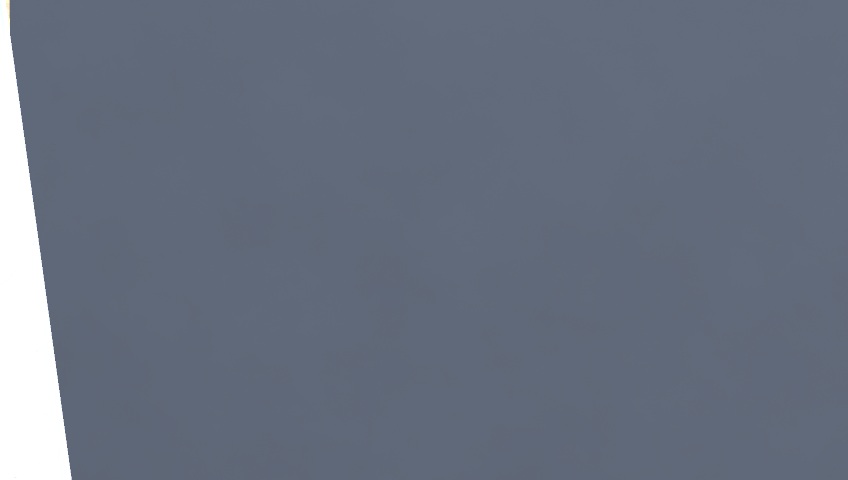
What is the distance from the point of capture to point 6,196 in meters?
0.78

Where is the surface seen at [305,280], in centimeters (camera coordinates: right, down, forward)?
(-5.8, 2.0, 132.7)

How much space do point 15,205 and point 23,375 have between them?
5.7 centimetres

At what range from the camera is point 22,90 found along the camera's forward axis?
1.31 m

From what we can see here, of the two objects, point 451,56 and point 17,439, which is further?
point 451,56

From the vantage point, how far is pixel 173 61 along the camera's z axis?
4.195 ft

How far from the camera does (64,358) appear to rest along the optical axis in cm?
138.7

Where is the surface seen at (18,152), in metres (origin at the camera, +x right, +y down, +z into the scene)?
(-0.117, -0.025, 0.778)

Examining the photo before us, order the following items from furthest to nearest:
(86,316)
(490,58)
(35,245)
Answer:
(86,316), (490,58), (35,245)

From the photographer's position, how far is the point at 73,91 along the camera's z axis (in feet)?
4.27

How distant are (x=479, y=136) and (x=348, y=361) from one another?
0.15 meters

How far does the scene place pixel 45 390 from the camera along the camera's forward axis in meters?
0.82

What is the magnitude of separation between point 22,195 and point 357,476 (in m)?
0.62

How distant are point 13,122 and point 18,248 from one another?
0.132 ft

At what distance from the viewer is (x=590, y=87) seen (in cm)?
123.5

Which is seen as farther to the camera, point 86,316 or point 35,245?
point 86,316

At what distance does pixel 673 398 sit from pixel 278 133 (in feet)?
0.76

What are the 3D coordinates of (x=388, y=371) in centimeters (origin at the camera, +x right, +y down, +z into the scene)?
(-1.8, 6.6, 134.4)

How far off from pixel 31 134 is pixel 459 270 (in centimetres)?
22.0

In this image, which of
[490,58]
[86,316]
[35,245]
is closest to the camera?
[35,245]

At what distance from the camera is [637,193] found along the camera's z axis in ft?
4.13

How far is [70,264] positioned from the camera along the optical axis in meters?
1.35

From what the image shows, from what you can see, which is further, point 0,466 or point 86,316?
point 86,316
